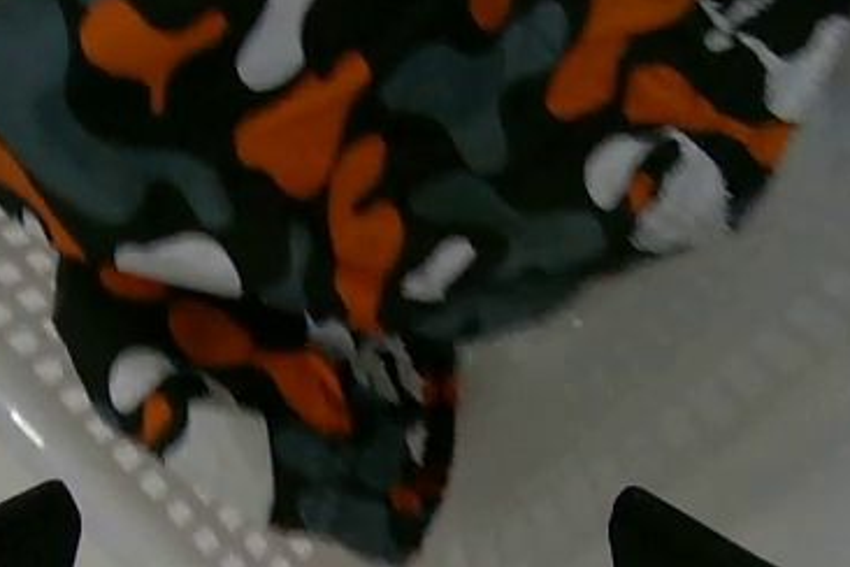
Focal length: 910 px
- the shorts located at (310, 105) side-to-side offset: 0.4 inches left.
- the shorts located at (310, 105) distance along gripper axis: 3.8 inches.
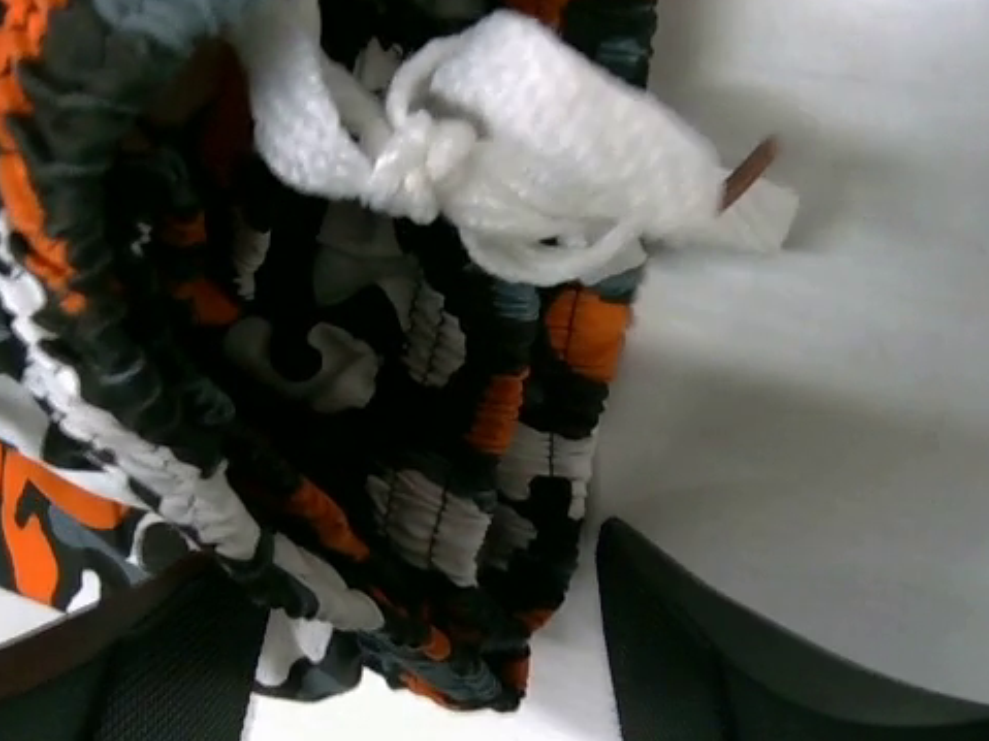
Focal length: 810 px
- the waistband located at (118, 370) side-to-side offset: 1.2 inches left.
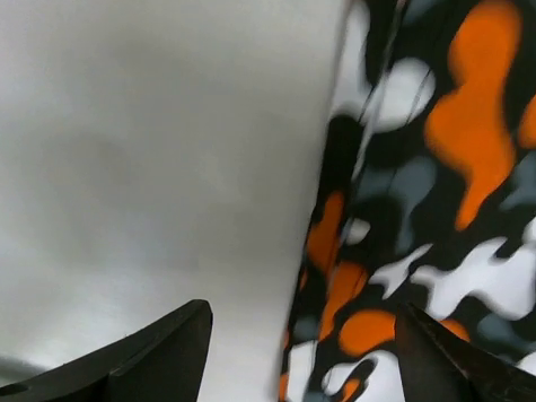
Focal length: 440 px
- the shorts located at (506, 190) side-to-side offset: 2.6 inches right.
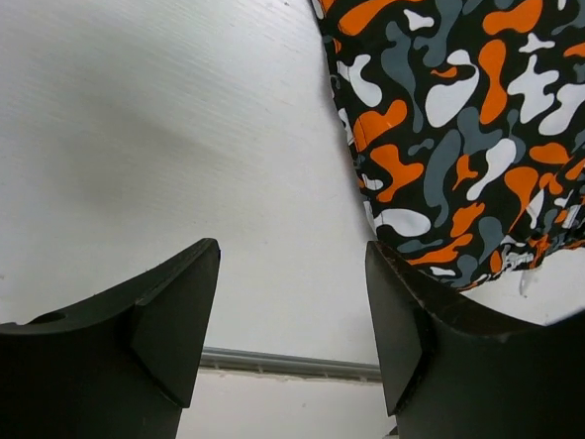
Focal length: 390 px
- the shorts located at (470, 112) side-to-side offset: 5.0 inches right.
